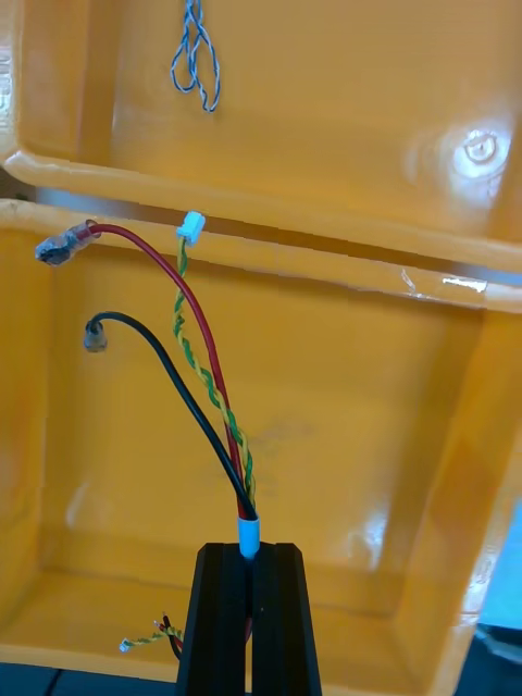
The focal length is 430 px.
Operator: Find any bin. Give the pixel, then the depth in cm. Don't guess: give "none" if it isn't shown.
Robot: (359, 359), 31 centimetres
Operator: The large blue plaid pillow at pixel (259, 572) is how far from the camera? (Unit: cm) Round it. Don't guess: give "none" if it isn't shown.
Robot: none
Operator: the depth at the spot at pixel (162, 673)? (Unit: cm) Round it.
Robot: 30 centimetres.
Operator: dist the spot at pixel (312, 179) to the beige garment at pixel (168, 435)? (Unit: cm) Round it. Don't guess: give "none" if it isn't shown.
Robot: none
